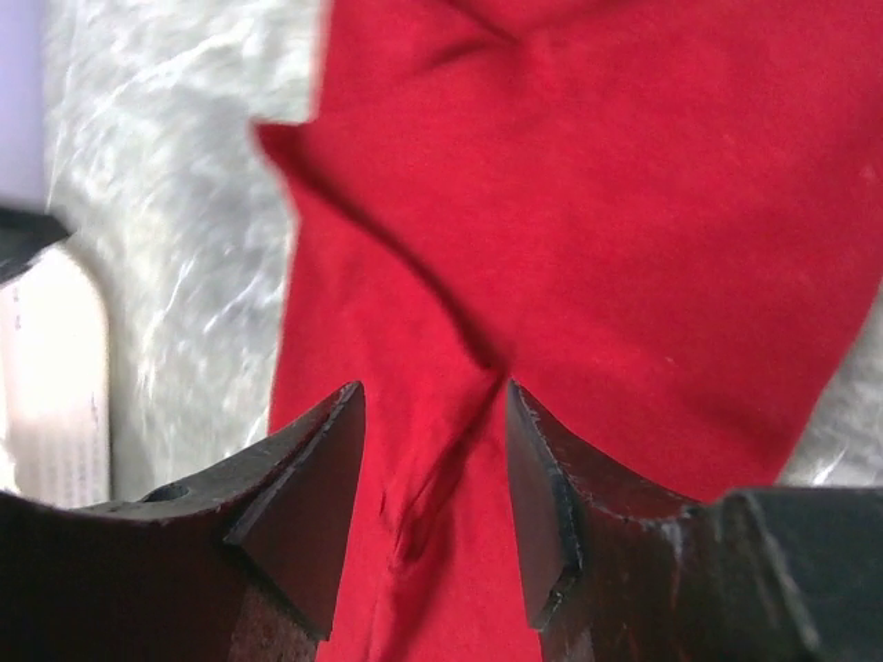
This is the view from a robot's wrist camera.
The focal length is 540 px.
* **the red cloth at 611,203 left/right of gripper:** right
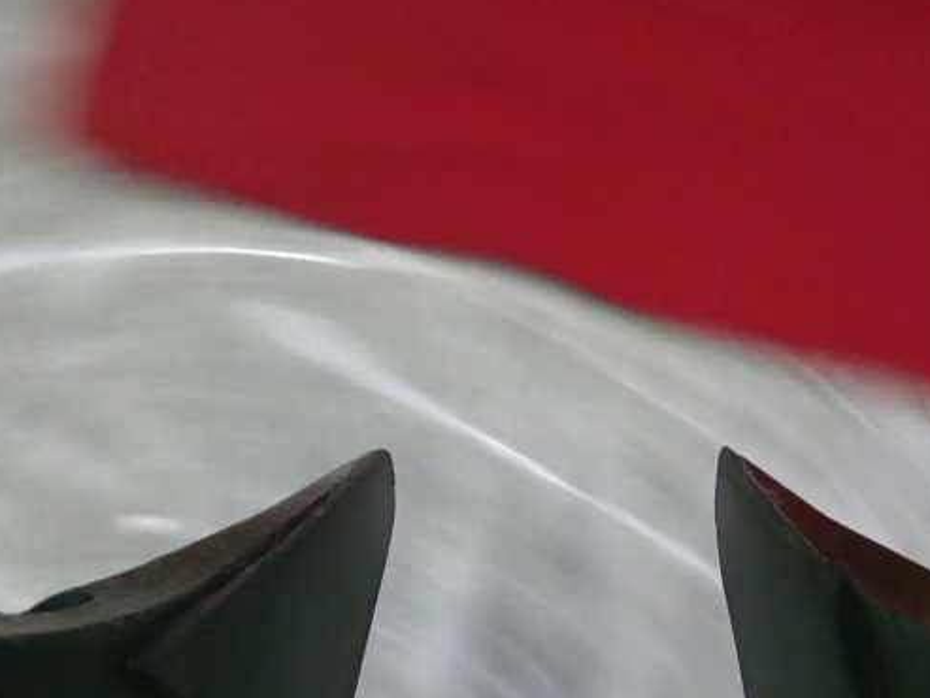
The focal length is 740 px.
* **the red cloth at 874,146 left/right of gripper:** right
